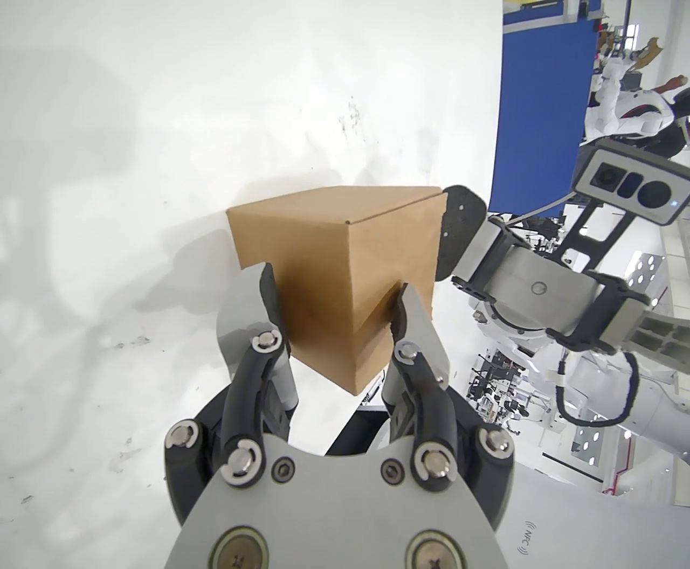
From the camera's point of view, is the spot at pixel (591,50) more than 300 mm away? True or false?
true
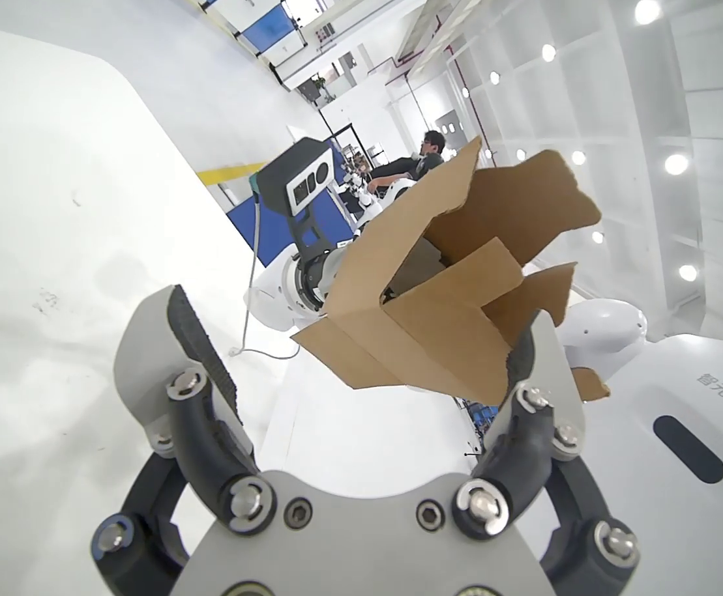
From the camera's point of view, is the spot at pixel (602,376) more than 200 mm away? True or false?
true
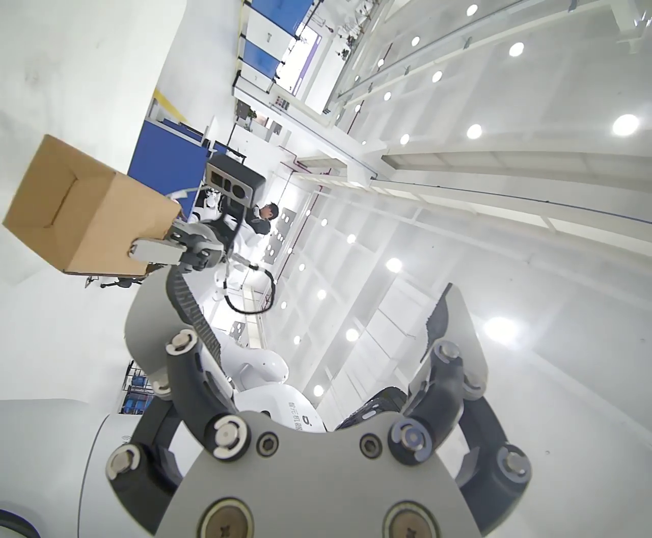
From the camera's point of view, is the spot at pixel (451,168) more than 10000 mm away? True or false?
false
